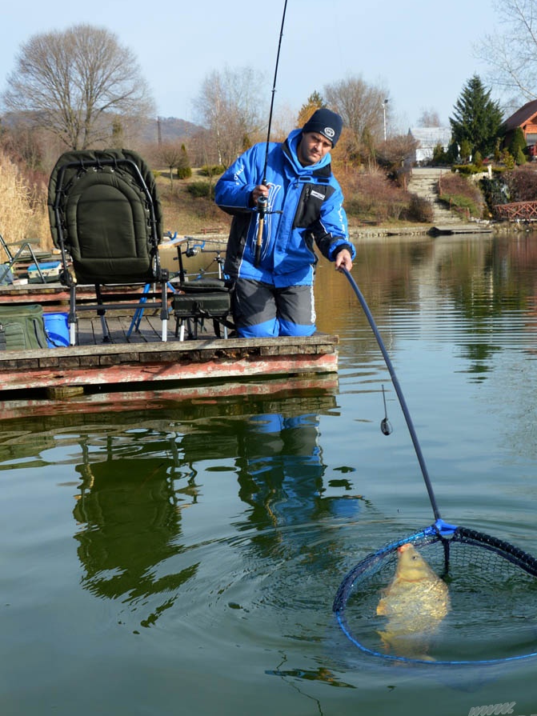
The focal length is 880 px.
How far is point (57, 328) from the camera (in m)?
9.461
